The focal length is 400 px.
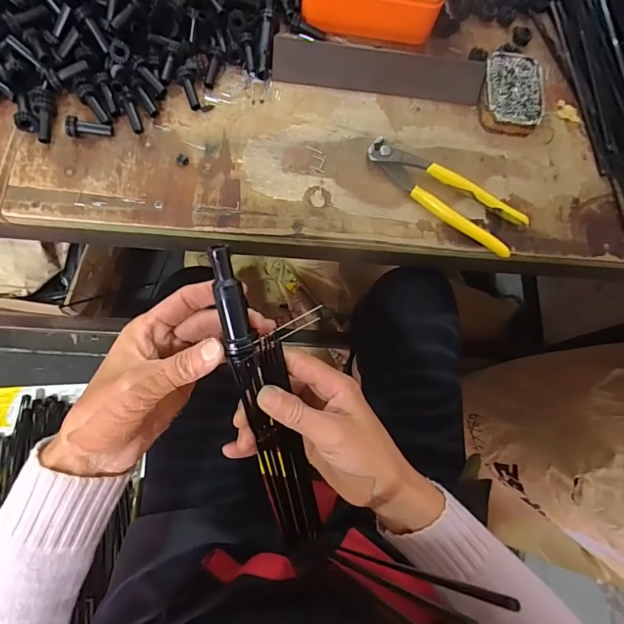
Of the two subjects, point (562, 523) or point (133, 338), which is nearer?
point (133, 338)

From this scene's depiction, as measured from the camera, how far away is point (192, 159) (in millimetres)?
378

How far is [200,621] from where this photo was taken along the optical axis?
36.4 cm

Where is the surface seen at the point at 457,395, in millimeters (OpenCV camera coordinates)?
(154, 88, 422)

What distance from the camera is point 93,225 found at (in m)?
0.36

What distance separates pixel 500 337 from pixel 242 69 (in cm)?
85.6

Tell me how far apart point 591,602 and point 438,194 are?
870 mm

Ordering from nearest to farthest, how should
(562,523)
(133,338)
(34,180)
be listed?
(133,338) → (34,180) → (562,523)

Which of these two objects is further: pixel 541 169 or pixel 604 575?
pixel 604 575

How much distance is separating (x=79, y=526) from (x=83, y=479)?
37 mm

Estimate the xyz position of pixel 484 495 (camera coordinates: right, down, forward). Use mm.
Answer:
(193, 206, 448)

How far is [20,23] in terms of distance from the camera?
0.36 metres

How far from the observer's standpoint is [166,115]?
38.7 cm

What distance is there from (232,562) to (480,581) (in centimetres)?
23.4

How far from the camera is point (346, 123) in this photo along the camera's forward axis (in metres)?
0.41

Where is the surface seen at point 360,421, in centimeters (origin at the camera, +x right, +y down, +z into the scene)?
(3.4, 7.7, 28.0)

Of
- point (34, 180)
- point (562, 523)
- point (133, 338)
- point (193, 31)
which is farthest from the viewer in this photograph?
point (562, 523)

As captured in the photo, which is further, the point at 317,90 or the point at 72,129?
the point at 317,90

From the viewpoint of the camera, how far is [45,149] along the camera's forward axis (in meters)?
0.36

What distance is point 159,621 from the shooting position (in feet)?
1.17

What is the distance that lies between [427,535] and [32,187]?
431 mm

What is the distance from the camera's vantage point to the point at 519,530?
81.8 cm

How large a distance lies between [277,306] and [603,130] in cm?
78.9
